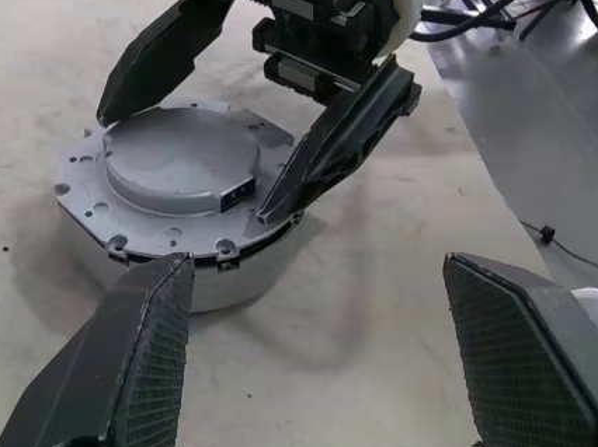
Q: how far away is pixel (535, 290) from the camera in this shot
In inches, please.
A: Maybe 3.1 inches.
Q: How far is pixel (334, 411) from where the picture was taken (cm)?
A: 18.2 centimeters, roughly.
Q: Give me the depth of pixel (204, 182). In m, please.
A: I'd say 0.190 meters.
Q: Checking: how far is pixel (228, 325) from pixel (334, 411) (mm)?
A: Estimated: 47 millimeters.
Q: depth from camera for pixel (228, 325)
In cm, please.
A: 19.6 centimeters or so.
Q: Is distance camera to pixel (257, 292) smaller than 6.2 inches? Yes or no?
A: No.
